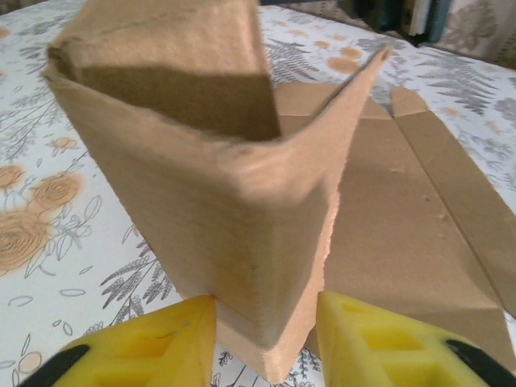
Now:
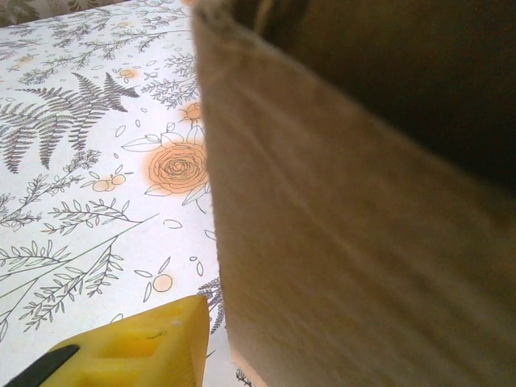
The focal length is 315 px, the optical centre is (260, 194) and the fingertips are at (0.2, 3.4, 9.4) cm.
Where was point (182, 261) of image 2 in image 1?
[45, 331]
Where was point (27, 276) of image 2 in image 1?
out of view
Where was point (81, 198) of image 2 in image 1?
out of view
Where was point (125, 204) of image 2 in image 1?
out of view
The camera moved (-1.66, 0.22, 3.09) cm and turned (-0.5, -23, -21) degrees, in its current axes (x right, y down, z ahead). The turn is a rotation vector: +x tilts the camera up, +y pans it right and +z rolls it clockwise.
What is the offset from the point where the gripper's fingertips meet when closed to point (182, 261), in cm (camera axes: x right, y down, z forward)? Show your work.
In image 1: (45, 331)
Lens distortion: small, but there's too little parallax to triangulate reliably
Estimated depth ~ 15.9 cm
Right of the camera = (x - centre x) * depth / focal length = (182 - 260) * 15.9 / 315 = -3.9 cm
Down from the camera = (y - centre y) * depth / focal length = (261 - 194) * 15.9 / 315 = 3.4 cm
Offset = (right, down, depth) - fingertips = (-3.9, 3.4, 15.9) - (0.2, 3.4, 9.4) = (-4.1, 0.0, 6.5) cm
Between the fingers? no
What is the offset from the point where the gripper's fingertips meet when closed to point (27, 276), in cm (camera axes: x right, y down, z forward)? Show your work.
In image 1: out of view, so can't triangulate
Estimated depth ~ 15.1 cm
Right of the camera ~ -11.4 cm
Down from the camera ~ 4.0 cm
Offset = (right, down, depth) - fingertips = (-11.4, 4.0, 15.1) - (0.2, 3.4, 9.4) = (-11.6, 0.6, 5.7) cm
Between the fingers? no
